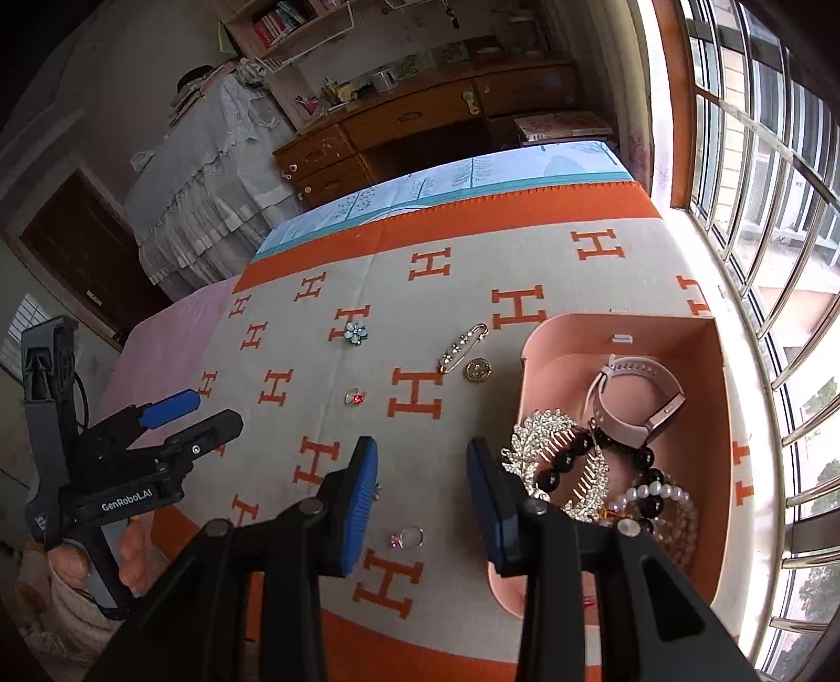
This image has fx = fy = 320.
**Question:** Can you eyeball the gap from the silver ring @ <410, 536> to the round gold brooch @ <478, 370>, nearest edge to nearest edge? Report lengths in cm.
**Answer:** 11.4cm

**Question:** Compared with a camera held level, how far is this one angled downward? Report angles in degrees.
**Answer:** 48 degrees

